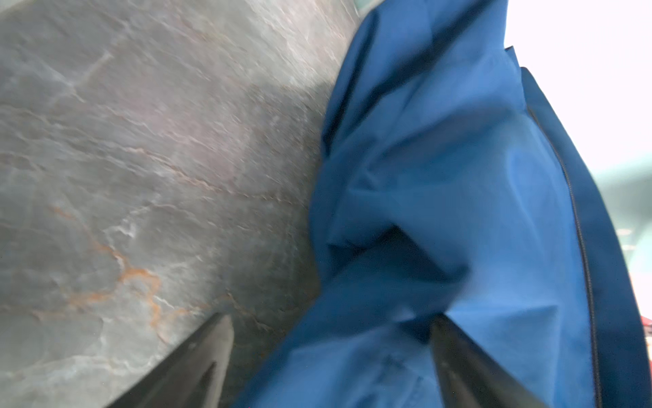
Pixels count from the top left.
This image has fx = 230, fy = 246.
Prompt: What distance separates the spot at pixel (97, 158) from the camera (millimeters)? Digits only.
Response: 100

Prompt: What distance separates the spot at pixel (70, 392) from the camera (millimeters)? Digits only.
Response: 91

Prompt: What distance separates the spot at pixel (67, 109) from the camera (millimeters)? Digits only.
Response: 94

Prompt: What distance separates the spot at pixel (137, 316) from the camera (millimeters)? Digits only.
Response: 107

Prompt: What distance separates the spot at pixel (124, 75) from the camera (millimeters)? Digits only.
Response: 108

Prompt: What distance separates the spot at pixel (88, 28) from the camera (millimeters)? Digits only.
Response: 100

Prompt: Straight-line distance, the spot at pixel (88, 28) to the spot at pixel (70, 392) (millimeters)? Digits only.
Response: 142

